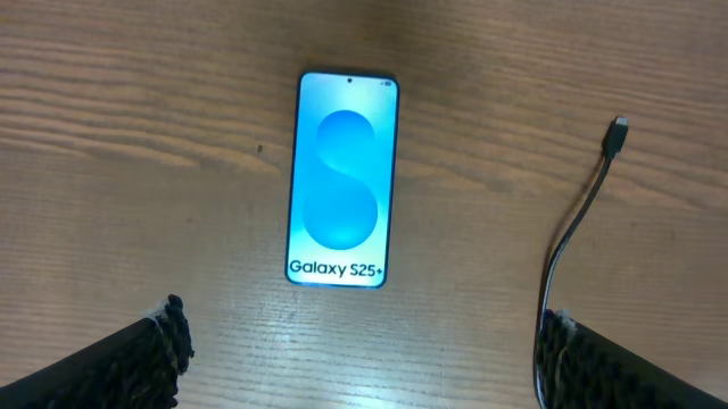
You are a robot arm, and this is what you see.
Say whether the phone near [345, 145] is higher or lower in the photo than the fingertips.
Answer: higher
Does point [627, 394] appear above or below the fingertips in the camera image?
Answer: below
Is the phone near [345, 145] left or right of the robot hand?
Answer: left
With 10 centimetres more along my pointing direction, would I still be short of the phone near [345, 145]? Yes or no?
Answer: yes
